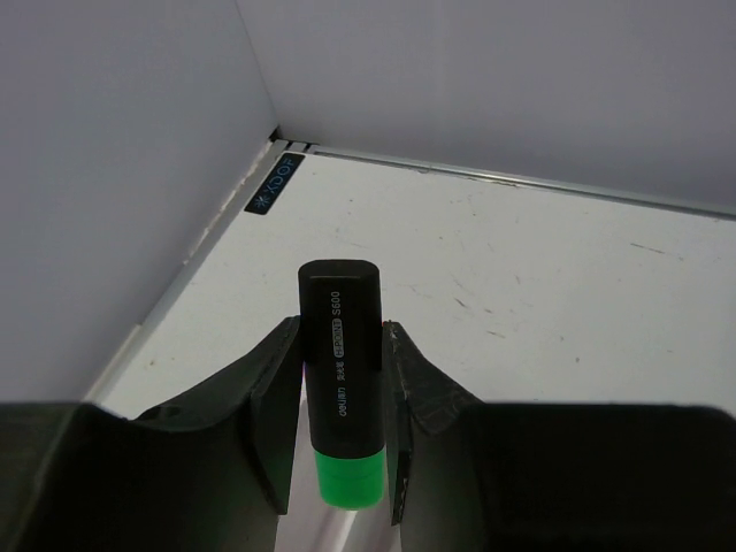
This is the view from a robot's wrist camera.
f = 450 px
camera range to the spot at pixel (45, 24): 34.3 centimeters
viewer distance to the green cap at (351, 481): 14.9 centimeters
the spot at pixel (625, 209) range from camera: 45.8 centimeters
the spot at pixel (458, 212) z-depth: 49.5 centimeters
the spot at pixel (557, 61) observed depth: 43.3 centimeters
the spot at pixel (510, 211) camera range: 48.3 centimeters
